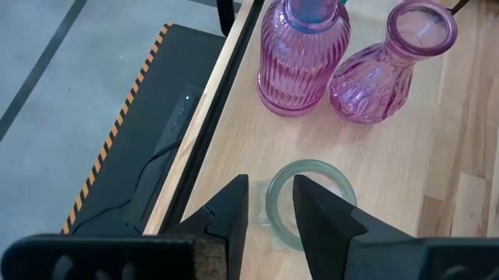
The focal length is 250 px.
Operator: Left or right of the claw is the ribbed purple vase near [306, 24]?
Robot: Right
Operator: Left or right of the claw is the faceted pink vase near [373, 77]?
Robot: Right
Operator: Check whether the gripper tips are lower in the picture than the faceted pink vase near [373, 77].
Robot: Yes
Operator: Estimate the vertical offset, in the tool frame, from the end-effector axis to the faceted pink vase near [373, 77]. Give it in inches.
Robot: Up 1.5 in
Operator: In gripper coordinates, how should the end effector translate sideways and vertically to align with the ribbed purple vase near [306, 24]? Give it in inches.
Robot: Right 0.9 in, then up 2.8 in
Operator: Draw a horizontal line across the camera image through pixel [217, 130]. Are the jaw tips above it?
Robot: No
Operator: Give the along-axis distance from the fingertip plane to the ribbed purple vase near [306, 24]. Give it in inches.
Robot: 2.6 in
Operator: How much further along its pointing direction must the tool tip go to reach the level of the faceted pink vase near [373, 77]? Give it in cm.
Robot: 8.7 cm
